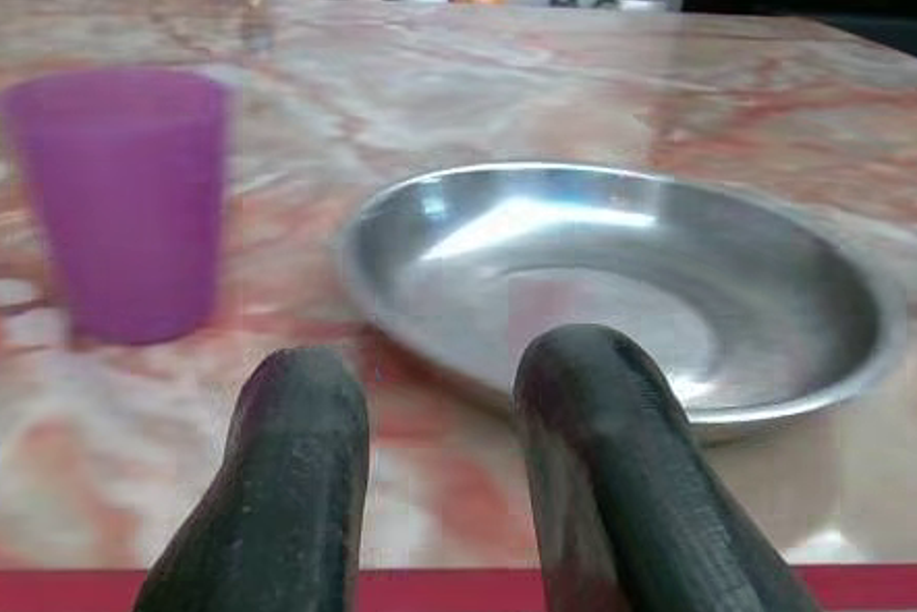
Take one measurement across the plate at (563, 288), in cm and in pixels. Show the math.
Actual span ~ 18.7 cm
Endpoints: (339, 255), (903, 340)
Apparent span = sqrt((903 - 339)**2 + (340 - 255)**2) = 570 px
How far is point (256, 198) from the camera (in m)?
0.424
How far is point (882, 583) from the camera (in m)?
0.225
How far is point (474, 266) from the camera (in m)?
0.350
